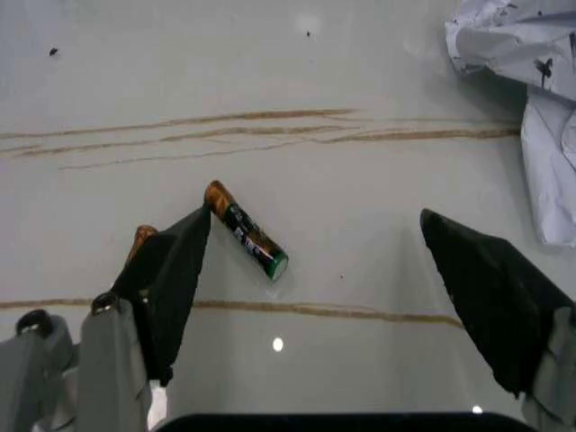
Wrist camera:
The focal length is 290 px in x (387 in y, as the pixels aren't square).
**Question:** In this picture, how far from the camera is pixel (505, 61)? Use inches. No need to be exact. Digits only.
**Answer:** 6

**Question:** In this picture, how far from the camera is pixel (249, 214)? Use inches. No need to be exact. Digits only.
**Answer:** 5

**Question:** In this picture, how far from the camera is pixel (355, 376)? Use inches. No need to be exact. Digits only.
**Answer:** 4

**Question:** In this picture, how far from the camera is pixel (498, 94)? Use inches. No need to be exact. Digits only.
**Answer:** 7

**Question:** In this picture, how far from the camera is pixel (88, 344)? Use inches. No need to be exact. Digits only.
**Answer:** 3

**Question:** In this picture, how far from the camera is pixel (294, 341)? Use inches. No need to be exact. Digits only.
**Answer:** 4

